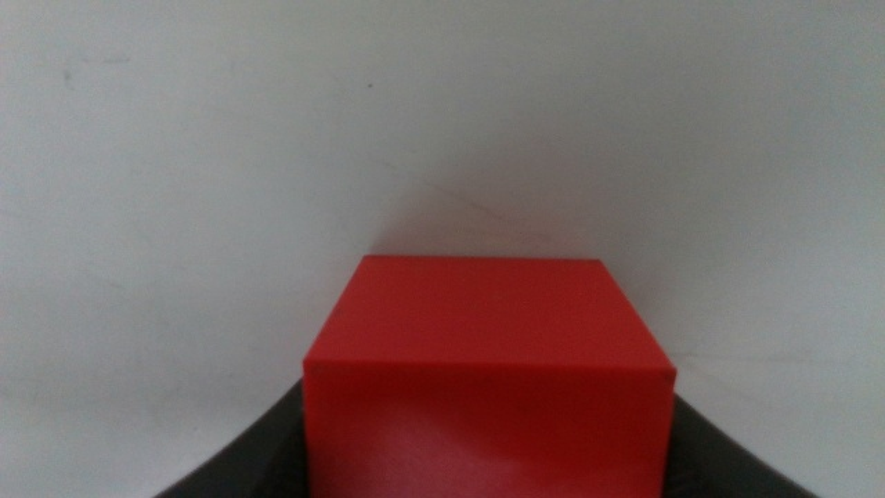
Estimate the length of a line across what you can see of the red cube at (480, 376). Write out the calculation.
True size ~ 5.2 cm
Endpoints: (303, 376), (675, 376)
Size in pixels = 675 - 303 = 372 px
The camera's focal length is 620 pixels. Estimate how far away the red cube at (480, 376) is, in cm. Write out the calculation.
Distance from the camera = focal length * true size / size in pixels = 620 * 5.2 / 372 = 8.7 cm
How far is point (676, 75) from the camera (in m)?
0.12
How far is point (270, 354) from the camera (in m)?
0.14
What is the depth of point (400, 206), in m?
0.13
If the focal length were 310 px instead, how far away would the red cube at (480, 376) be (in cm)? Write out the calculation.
Distance from the camera = focal length * true size / size in pixels = 310 * 5.2 / 372 = 4.3 cm
